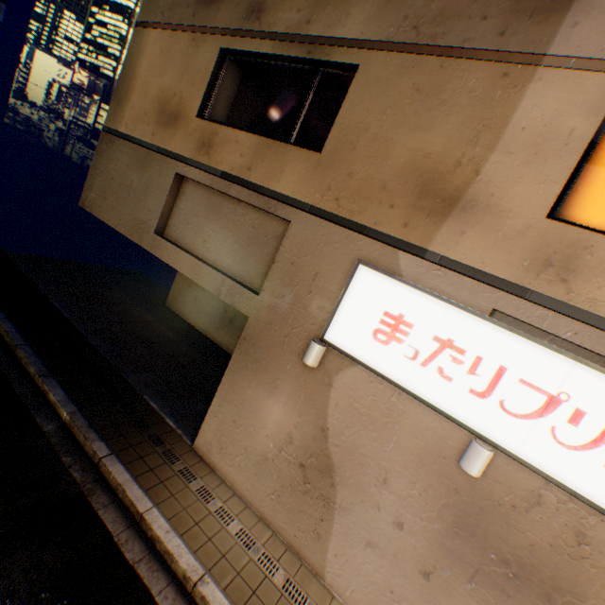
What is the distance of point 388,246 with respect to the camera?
198 inches

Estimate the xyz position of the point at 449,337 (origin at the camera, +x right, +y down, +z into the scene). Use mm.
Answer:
(2111, 509, 4344)

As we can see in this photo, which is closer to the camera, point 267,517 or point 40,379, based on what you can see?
point 267,517

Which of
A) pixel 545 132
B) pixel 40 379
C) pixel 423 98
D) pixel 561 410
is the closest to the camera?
pixel 561 410

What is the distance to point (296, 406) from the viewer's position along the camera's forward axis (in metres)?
5.67

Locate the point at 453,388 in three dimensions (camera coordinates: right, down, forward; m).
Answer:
(2.14, 1.21, 4.29)

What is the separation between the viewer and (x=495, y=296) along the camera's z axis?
4.31 meters

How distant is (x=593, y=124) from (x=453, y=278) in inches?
99.7

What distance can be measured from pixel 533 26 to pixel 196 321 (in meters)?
12.7

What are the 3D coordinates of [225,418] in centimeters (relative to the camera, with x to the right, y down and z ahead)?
(-164, 246, 643)

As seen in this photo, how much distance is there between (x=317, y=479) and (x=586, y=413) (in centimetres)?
405

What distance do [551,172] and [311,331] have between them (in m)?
4.22

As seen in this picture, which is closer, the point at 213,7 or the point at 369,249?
the point at 369,249

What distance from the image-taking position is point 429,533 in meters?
4.54

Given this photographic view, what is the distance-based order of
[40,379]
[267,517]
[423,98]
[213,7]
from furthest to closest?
[213,7] → [40,379] → [267,517] → [423,98]

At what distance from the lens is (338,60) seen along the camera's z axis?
5.64m

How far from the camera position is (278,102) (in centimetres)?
718

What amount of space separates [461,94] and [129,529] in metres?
8.63

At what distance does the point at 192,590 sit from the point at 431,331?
16.9 feet

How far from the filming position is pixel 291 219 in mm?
5934

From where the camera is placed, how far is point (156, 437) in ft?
21.6

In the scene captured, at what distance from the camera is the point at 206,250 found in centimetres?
732

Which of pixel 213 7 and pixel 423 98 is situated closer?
pixel 423 98
